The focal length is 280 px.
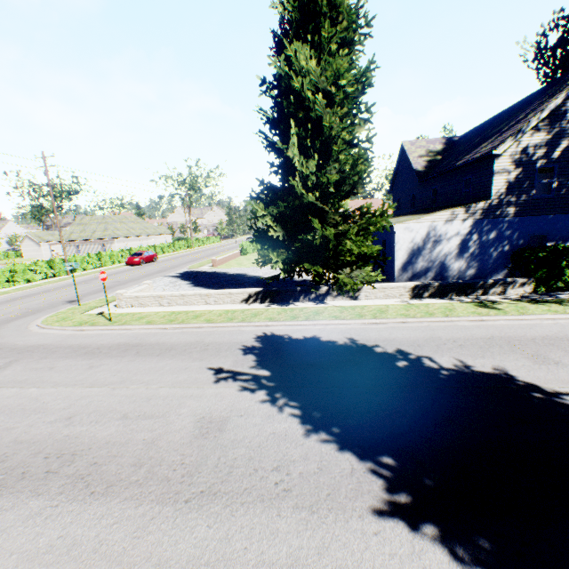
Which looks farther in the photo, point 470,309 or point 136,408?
point 470,309

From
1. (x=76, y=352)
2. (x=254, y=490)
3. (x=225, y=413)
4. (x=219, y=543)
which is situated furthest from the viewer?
(x=76, y=352)

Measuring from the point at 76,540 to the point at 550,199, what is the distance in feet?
72.0

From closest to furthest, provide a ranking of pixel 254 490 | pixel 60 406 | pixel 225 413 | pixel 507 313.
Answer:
1. pixel 254 490
2. pixel 225 413
3. pixel 60 406
4. pixel 507 313

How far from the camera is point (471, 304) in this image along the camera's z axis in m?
12.0

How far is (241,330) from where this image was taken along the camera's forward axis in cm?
1106

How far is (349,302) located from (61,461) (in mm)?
11181

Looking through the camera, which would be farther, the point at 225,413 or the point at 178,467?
the point at 225,413

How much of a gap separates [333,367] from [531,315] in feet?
26.9

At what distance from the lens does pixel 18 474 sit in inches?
192

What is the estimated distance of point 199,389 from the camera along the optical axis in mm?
7098

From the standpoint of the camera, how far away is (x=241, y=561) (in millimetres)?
3412

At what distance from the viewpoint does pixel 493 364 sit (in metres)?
7.43

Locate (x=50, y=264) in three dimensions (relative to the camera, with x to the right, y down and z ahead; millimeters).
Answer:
(-22902, -1956, 27812)

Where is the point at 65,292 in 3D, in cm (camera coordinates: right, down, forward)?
(-1597, 62, 2073)

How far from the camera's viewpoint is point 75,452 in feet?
17.3

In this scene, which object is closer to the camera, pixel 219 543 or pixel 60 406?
pixel 219 543

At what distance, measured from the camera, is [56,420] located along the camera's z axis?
6.24m

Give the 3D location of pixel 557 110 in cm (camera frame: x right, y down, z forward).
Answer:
(1377, -875, 1433)

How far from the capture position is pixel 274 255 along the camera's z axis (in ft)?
40.3

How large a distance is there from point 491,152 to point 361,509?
57.1 ft

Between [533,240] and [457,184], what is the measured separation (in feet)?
39.8

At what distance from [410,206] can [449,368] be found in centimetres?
2467
